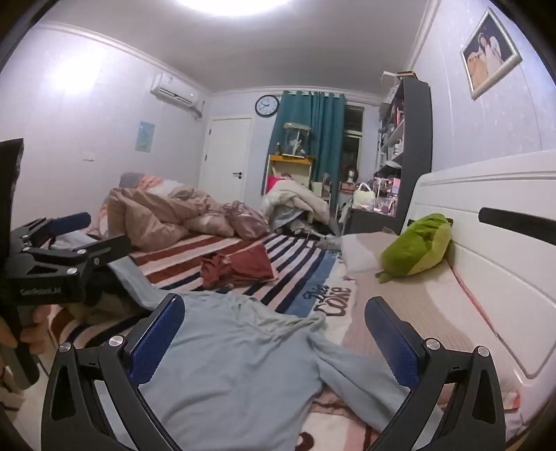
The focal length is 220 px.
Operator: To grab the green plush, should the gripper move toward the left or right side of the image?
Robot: right
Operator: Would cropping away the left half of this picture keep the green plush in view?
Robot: yes
